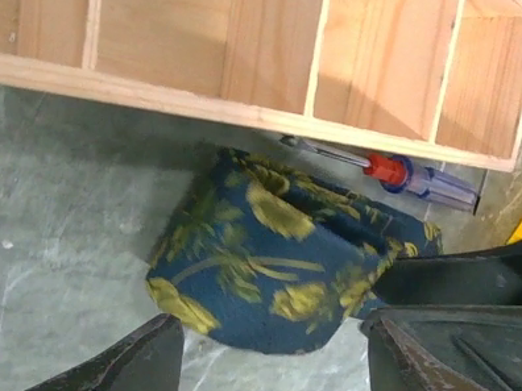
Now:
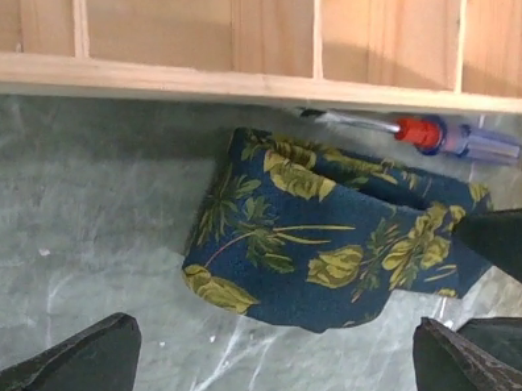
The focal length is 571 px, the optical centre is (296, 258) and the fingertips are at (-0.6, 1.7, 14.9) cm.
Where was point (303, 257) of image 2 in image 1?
[271, 289]
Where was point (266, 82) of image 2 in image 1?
[260, 114]
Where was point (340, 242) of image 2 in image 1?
[307, 279]
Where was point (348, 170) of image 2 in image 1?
[317, 199]
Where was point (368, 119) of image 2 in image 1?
[342, 151]
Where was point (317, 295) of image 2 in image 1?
[276, 325]
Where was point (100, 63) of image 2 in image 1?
[105, 77]
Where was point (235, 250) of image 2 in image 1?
[206, 273]
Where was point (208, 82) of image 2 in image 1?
[205, 108]
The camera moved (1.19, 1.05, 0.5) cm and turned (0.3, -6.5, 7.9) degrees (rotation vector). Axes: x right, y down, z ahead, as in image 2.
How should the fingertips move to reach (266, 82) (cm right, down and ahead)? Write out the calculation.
Same point in image 1: (260, 114)
Lens distortion: small
With the camera's turn undone = (260, 114) rotated by (-0.3, 6.5, -7.9) degrees = (305, 119)
Shift in x = 305 − 266 = 39 px
Pixels from centre = 305 − 296 = 9 px
Depth = (focal length × move right − pixels from centre × move ahead) ÷ shift = (571 × 1.19 − 9 × 0.5) ÷ 39 = (679.49 − 4.5) ÷ 39 = 674.99 ÷ 39 = 17.3 cm
Right of the camera = (x − centre x) × depth ÷ focal length = (266 − 296) × 17.3 ÷ 571 = -0.9 cm
Down from the camera = (y − centre y) × depth ÷ focal length = (82 − 258) × 17.3 ÷ 571 = -5.3 cm
Offset = (right, down, depth) − fingertips = (-0.9, -5.3, 17.3) − (-0.6, 1.7, 14.9) = (-0.3, -7.0, 2.4) cm
Between the fingers? no
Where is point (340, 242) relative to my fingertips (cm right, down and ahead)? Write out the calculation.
Same point in image 1: (307, 279)
Lens distortion: small
With the camera's turn undone = (307, 279) rotated by (-0.3, 6.5, -7.9) degrees = (375, 276)
Shift in x = 375 − 340 = 35 px
Pixels from centre = 375 − 296 = 79 px
Depth = (focal length × move right − pixels from centre × move ahead) ÷ shift = (571 × 1.19 − 79 × 0.5) ÷ 35 = (679.49 − 39.5) ÷ 35 = 639.99 ÷ 35 = 18.3 cm
Right of the camera = (x − centre x) × depth ÷ focal length = (340 − 296) × 18.3 ÷ 571 = 1.4 cm
Down from the camera = (y − centre y) × depth ÷ focal length = (242 − 258) × 18.3 ÷ 571 = -0.5 cm
Offset = (right, down, depth) − fingertips = (1.4, -0.5, 18.3) − (-0.6, 1.7, 14.9) = (2.0, -2.2, 3.4) cm
Between the fingers? no
